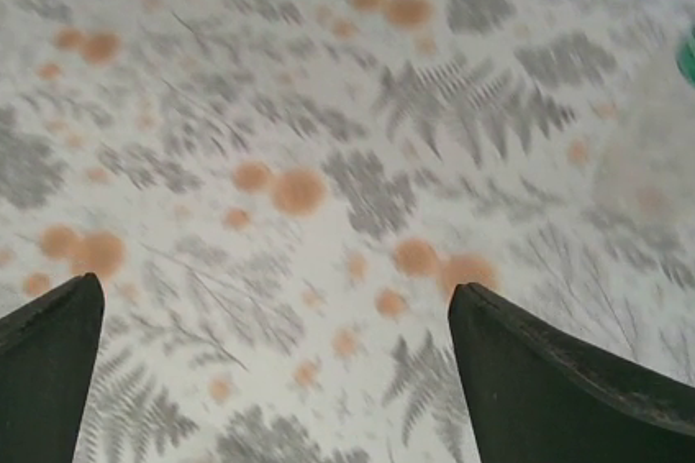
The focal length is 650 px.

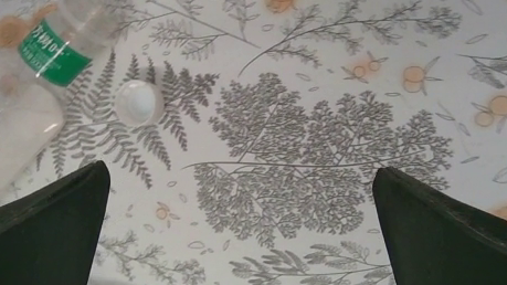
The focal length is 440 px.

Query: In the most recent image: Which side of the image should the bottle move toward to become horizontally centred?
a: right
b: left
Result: a
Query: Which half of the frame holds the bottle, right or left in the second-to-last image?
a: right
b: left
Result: a
